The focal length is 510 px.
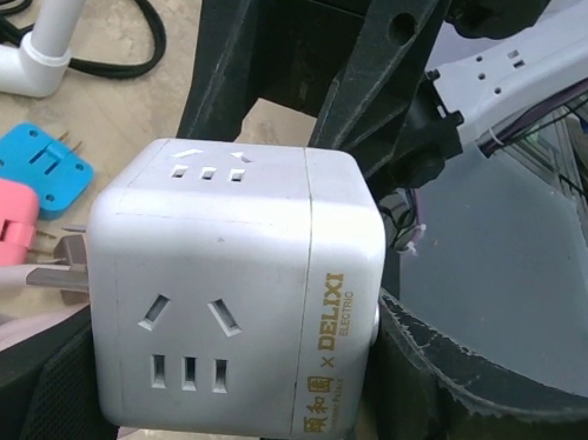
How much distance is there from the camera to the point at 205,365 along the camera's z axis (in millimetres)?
100

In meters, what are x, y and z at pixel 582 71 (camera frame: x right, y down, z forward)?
(0.236, -0.122, 0.416)

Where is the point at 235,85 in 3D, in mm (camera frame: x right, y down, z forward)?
(-21, -47, 175)

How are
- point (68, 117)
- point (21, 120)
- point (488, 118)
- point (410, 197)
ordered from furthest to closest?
point (410, 197) > point (488, 118) > point (68, 117) > point (21, 120)

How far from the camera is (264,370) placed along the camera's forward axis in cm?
10.1

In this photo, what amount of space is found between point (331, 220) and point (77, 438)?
0.063 m

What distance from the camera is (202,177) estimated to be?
106 mm

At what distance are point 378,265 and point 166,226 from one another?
1.57 inches

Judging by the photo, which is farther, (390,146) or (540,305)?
(540,305)

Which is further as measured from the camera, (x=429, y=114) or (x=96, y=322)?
(x=429, y=114)

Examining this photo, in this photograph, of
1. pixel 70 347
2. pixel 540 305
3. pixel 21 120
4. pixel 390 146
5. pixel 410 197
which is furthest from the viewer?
pixel 540 305

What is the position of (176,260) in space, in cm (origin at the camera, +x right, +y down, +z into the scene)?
(-2.2, 0.7, 9.2)

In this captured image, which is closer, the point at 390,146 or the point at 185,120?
the point at 185,120

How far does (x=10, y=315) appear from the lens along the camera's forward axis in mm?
292

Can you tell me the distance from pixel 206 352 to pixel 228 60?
0.099 meters

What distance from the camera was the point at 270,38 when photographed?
19.7 cm

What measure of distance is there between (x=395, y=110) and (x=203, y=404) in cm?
12.6

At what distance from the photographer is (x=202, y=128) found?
0.531 ft

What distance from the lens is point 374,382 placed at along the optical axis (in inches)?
4.13

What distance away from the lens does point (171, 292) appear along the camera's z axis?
0.094 metres

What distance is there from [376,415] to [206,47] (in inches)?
4.75

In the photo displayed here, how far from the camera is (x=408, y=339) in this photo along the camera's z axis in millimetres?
95

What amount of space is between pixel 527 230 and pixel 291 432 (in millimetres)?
755
